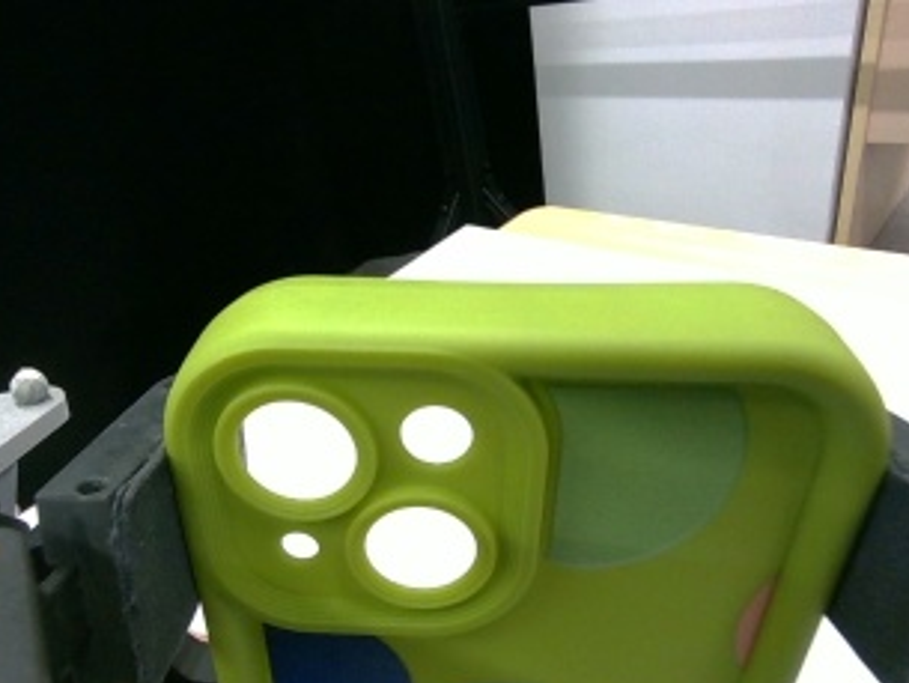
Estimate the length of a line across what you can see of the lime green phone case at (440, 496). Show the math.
Physical size: about 7.9 cm
Opposite edges: (180, 496), (868, 496)
Apparent size = 868 - 180 = 688 px
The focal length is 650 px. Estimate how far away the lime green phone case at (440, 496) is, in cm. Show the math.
Depth = focal length * physical size / apparent size = 650 * 7.9 / 688 = 7.5 cm
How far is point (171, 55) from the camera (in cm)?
112.8
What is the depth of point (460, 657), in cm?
8.7
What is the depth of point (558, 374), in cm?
6.8
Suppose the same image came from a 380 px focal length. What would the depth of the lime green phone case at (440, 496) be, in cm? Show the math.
Depth = focal length * physical size / apparent size = 380 * 7.9 / 688 = 4.4 cm
